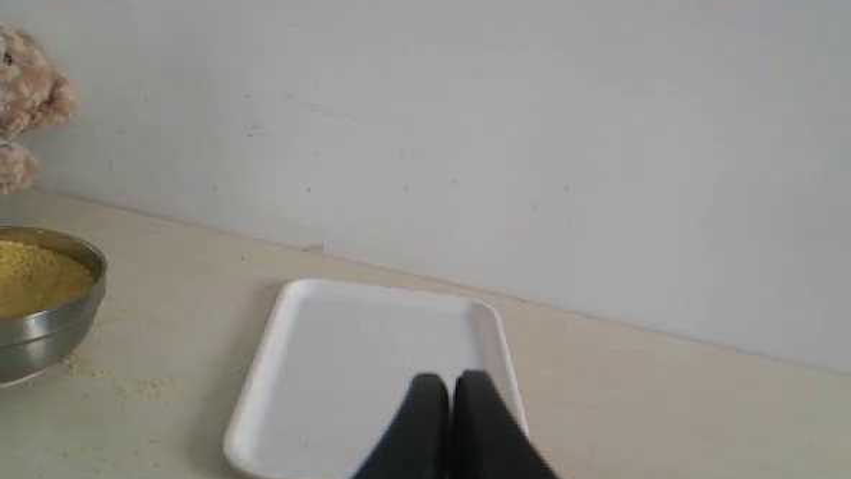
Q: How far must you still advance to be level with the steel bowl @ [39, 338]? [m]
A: Ignoring sideways offset, the steel bowl @ [39, 338] is ahead of the fingertips along the tool axis by 0.285 m.
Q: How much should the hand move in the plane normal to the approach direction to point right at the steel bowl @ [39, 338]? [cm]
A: In the tool frame, pointing the fingers straight at the steel bowl @ [39, 338] calls for a shift of 24.9 cm left and 13.9 cm down.
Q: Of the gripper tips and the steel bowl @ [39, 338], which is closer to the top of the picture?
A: The steel bowl @ [39, 338] is nearer the top of the picture than the gripper tips.
